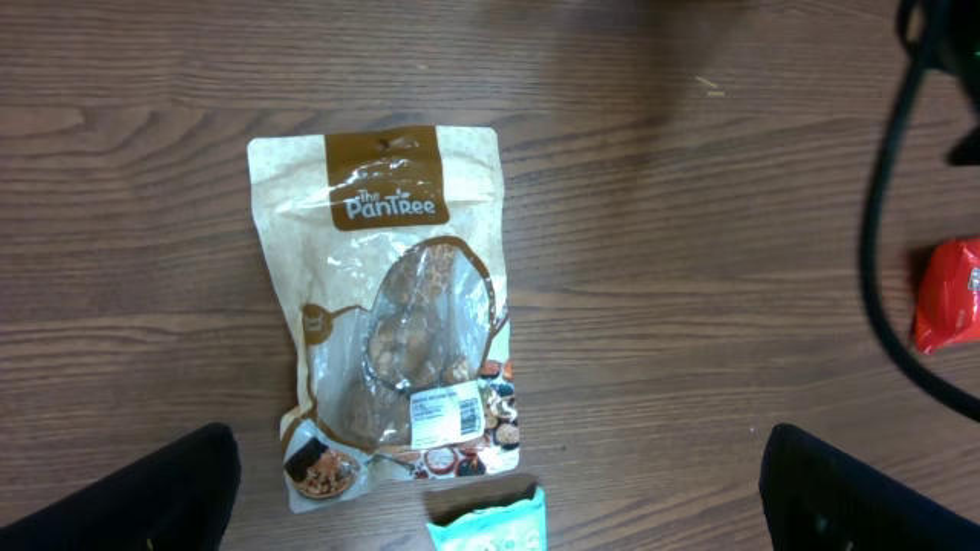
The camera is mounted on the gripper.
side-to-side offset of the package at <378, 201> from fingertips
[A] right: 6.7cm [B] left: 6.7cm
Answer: B
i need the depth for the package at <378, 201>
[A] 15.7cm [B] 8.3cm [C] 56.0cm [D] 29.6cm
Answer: D
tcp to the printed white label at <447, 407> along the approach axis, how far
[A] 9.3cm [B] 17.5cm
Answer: B
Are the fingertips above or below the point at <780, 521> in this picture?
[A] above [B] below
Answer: A
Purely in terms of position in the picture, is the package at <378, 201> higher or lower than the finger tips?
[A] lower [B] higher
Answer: B
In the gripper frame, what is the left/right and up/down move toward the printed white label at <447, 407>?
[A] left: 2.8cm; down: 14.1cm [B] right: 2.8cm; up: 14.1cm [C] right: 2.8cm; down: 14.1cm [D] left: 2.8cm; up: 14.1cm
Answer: A
